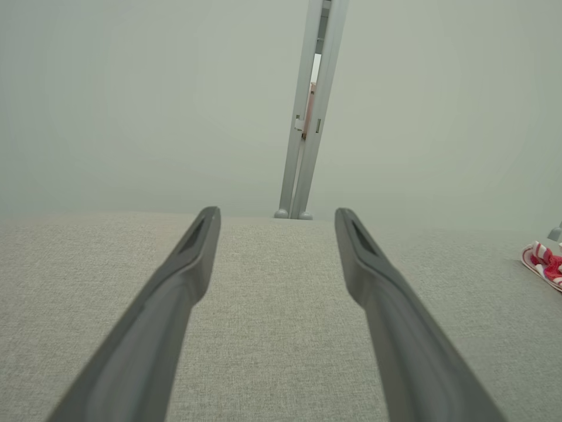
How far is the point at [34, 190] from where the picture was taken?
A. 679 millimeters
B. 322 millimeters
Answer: A
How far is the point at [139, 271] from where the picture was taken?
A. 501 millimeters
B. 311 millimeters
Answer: B
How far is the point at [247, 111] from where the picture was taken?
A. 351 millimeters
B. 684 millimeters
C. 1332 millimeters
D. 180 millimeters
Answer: B
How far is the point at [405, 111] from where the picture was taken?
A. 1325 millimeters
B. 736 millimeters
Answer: B
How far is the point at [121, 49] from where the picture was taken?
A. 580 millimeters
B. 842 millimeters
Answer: A
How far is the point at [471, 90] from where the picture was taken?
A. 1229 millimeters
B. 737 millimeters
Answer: B
